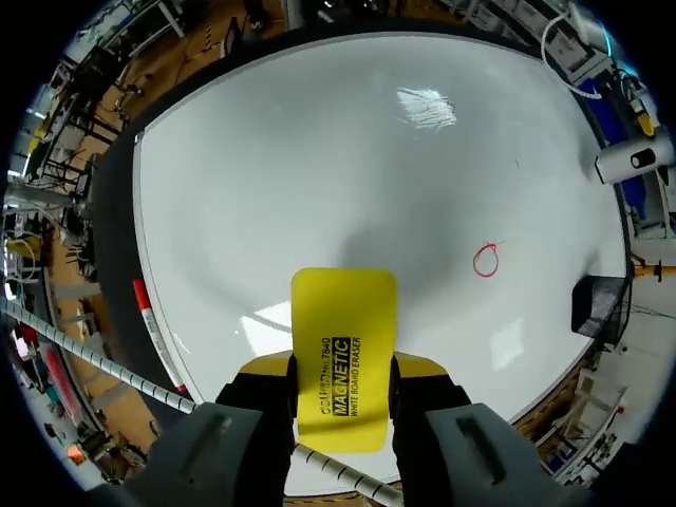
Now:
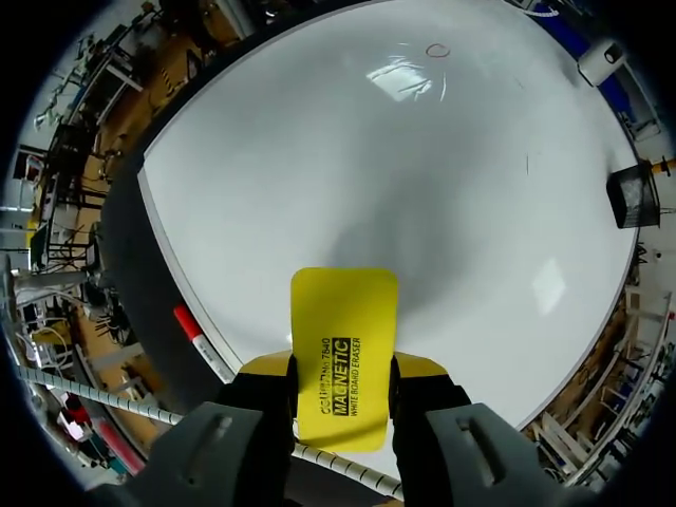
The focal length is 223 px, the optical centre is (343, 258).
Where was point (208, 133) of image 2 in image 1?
[198, 131]
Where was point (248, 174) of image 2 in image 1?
[215, 188]
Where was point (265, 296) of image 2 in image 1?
[201, 296]
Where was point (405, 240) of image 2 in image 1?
hidden
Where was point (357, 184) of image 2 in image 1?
[297, 229]
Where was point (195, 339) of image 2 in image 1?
[144, 311]
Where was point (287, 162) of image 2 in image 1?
[248, 188]
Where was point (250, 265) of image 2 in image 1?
[196, 268]
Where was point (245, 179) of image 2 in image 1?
[211, 190]
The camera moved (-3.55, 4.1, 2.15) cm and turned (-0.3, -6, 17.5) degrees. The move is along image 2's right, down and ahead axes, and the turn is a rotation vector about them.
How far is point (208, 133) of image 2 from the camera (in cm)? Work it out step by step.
Match in image 1: (198, 131)
Lens distortion: too large to triangulate
Depth by eye ≈ 17.4 cm
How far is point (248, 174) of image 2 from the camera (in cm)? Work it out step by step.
Match in image 1: (215, 188)
Lens distortion: too large to triangulate
Depth by eye ≈ 17.0 cm
